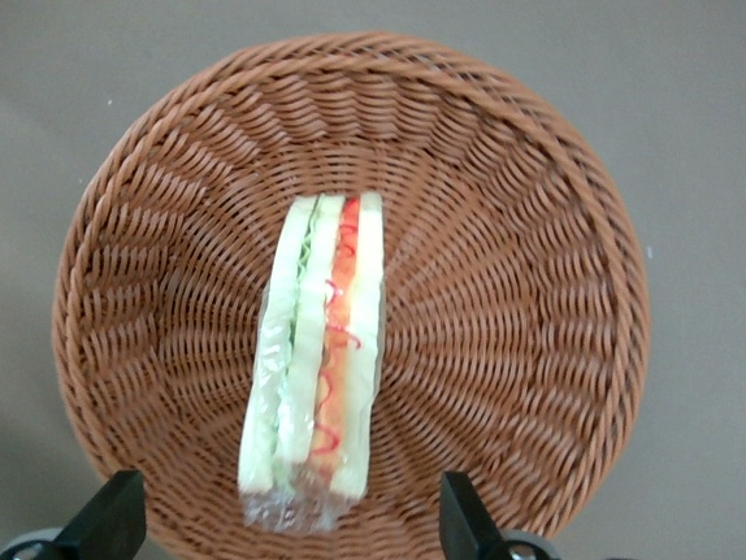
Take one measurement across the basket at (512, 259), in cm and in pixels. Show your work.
Actual size ≈ 28.9 cm
Edges: (89, 454), (610, 180)
Size in the image = sqrt((610 - 89)^2 + (454 - 180)^2) = 589 px
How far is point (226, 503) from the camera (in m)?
0.295
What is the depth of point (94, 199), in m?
0.239
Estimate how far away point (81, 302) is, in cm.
25.0
